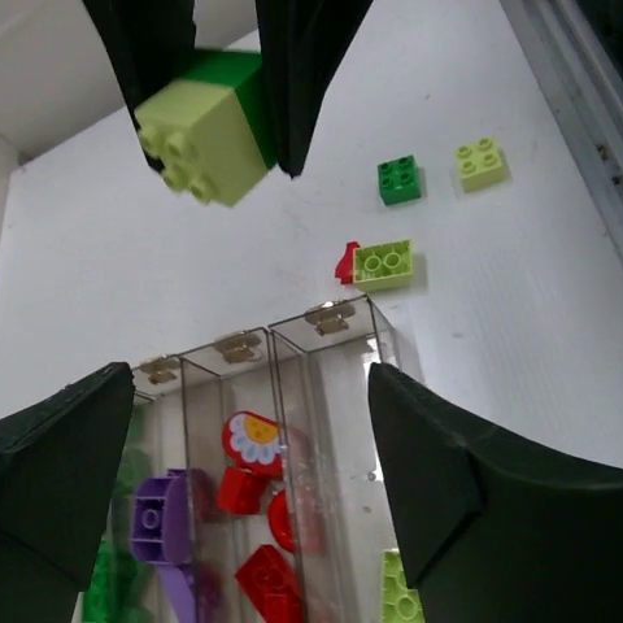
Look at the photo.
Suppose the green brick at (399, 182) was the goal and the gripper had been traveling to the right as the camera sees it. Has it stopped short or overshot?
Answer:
stopped short
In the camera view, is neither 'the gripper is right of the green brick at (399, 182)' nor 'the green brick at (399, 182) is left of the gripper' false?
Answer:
no
